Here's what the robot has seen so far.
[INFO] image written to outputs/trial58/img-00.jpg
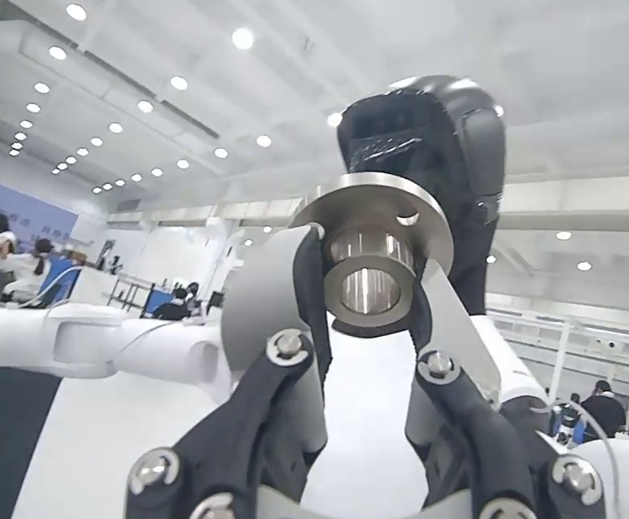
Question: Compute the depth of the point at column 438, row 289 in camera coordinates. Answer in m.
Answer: Approx. 0.11 meters

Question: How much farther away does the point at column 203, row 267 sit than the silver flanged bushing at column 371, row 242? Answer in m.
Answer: Approx. 9.26 meters

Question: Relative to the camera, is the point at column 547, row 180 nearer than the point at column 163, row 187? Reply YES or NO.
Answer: YES

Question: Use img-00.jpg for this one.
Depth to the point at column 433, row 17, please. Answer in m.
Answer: Approx. 4.83 meters

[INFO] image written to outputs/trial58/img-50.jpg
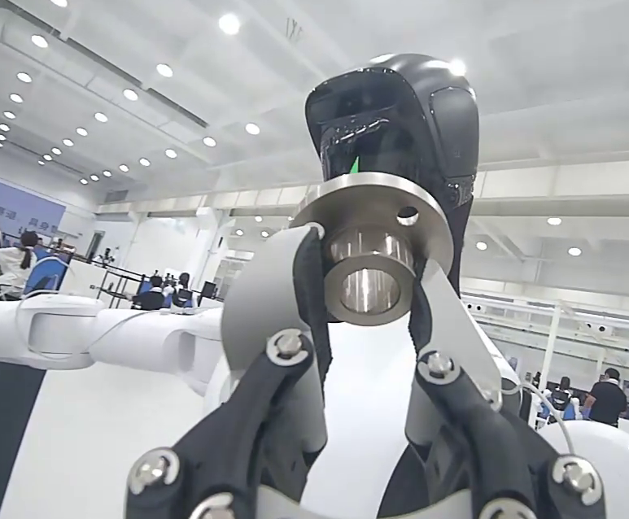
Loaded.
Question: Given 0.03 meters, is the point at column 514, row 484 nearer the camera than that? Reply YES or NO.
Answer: NO

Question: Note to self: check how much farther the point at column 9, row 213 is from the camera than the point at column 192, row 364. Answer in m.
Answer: Approx. 7.46 meters

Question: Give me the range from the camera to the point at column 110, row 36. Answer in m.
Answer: Approx. 7.02 meters

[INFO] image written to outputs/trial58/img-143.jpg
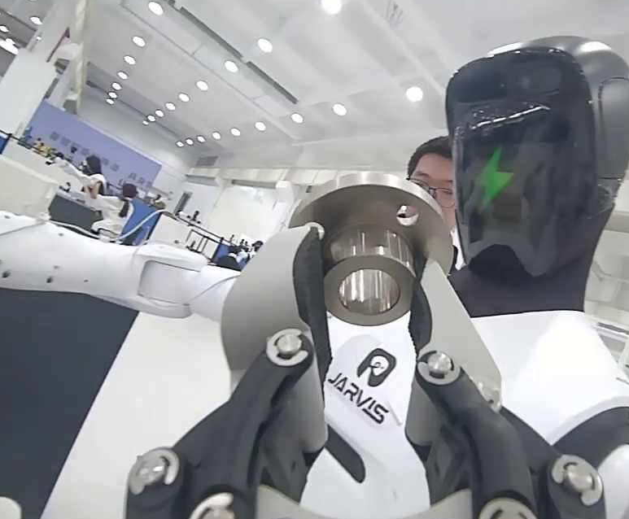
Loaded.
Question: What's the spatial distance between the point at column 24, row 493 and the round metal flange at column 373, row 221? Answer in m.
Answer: Approx. 1.54 meters

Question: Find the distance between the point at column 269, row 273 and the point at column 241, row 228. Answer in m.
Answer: Approx. 9.58 meters

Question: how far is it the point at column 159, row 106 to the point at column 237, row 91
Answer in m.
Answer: Approx. 2.13 meters

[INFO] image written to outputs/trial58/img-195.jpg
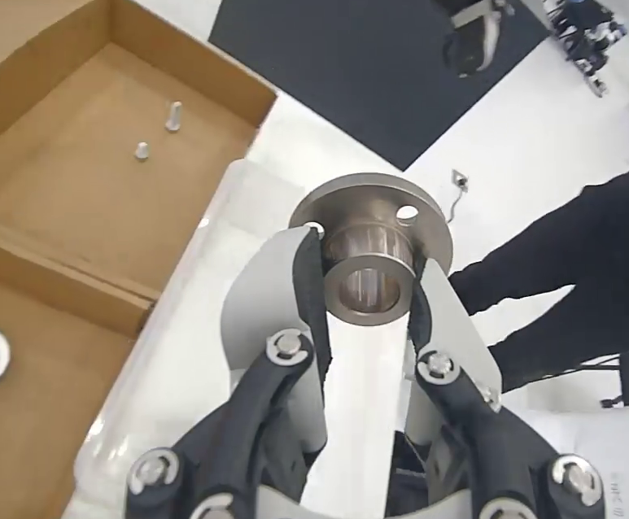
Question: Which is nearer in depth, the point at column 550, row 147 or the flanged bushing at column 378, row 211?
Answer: The flanged bushing at column 378, row 211

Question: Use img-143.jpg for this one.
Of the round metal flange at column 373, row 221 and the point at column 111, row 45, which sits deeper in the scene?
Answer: The point at column 111, row 45

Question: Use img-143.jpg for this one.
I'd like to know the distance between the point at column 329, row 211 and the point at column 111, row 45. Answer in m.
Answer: Approx. 10.76 meters

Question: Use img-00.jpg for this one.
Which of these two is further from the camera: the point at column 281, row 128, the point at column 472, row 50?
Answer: The point at column 281, row 128

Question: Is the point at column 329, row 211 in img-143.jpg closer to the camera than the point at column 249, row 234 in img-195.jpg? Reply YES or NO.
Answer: YES

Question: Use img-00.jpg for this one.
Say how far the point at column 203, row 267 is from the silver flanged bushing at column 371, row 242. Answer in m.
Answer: Approx. 9.62 meters

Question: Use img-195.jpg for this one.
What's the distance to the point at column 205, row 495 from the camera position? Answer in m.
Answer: Approx. 0.06 meters

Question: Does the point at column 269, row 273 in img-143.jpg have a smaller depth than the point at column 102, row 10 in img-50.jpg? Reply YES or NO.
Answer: YES

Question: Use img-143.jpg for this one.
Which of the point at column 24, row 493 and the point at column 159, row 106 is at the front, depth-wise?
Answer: The point at column 24, row 493

